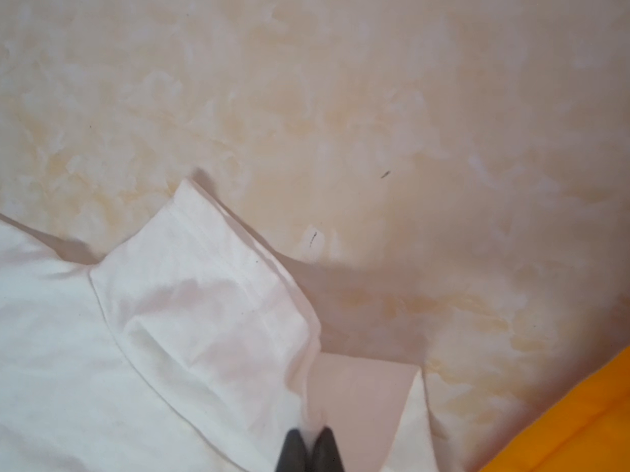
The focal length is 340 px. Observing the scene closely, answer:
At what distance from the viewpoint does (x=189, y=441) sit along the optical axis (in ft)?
0.616

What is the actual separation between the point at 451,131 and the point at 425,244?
52 millimetres

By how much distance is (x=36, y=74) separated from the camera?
212 mm

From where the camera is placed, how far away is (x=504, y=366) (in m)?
0.162

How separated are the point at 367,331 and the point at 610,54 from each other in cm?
16.1

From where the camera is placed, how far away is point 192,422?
0.187m

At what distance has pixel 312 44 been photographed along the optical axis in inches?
7.17

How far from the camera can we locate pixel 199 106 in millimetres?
193

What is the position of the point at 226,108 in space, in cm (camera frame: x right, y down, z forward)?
(-4.9, -6.5, 19.0)

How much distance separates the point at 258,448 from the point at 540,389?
143 mm

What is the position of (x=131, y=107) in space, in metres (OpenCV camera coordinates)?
(-0.107, -0.070, 0.200)

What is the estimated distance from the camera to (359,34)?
17.8 centimetres

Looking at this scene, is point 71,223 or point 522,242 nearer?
point 522,242

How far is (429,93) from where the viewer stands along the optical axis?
0.172 m

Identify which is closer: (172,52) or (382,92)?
(382,92)

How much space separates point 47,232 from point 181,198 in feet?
0.311

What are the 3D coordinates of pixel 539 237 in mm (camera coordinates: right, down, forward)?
(104, 1, 161)

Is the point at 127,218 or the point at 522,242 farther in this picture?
the point at 127,218

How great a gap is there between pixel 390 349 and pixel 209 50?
18.0cm

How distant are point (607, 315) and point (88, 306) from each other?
27.3 centimetres

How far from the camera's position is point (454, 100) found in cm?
16.9
